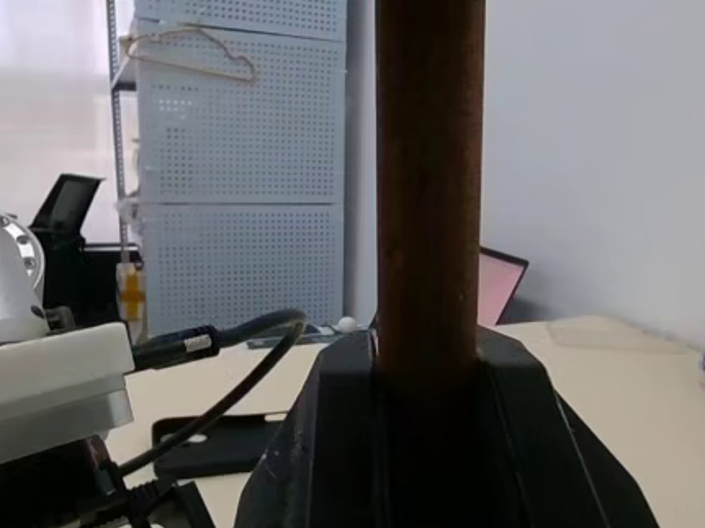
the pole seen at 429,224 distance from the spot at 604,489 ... 3.2 centimetres
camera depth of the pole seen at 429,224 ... 7.2 centimetres
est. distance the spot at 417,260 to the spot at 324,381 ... 1.7 centimetres
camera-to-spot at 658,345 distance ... 75.2 centimetres
